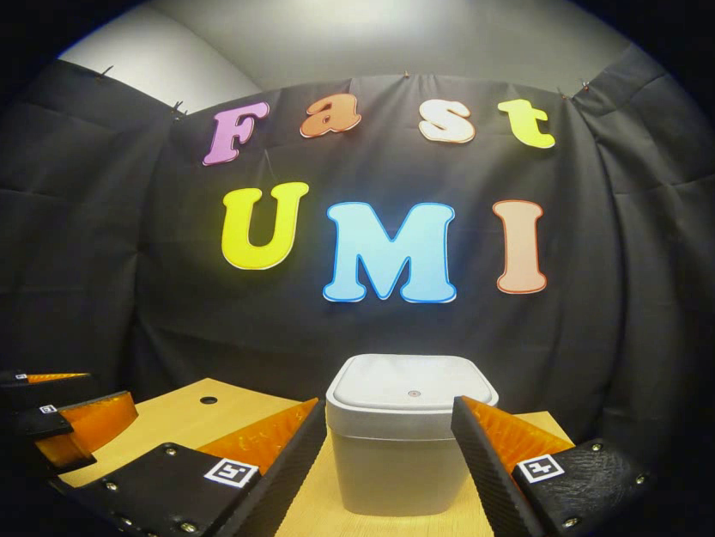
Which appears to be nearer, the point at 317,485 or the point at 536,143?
the point at 317,485

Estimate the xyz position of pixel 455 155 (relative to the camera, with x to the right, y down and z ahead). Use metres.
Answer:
(0.289, -0.403, 0.742)

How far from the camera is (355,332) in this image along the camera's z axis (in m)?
0.716

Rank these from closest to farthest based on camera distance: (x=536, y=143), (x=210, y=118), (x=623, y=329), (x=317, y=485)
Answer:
(x=317, y=485) → (x=623, y=329) → (x=536, y=143) → (x=210, y=118)

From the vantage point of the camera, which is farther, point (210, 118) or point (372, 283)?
point (210, 118)

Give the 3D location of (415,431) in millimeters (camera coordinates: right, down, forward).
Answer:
(52, 180, 219)

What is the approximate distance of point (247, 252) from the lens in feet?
2.556

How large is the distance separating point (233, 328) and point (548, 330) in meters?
0.932

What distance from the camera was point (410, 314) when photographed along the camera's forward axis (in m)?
0.693

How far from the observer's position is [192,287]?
79.8 centimetres

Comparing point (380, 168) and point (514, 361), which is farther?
point (380, 168)

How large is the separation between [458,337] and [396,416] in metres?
0.494

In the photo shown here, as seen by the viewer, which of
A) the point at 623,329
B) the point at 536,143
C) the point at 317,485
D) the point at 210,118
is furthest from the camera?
the point at 210,118

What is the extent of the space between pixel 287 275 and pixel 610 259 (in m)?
0.993

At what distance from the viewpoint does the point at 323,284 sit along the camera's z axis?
749mm

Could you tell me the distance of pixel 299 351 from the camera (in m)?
0.732

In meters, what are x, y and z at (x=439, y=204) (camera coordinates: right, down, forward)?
(0.221, -0.202, 0.715)

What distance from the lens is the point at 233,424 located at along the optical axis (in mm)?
502

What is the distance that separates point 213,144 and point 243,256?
0.551 m

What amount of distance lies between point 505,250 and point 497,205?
14.8 cm

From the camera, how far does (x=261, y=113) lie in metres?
0.844

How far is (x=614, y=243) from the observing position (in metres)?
0.576

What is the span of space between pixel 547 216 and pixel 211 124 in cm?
130.5
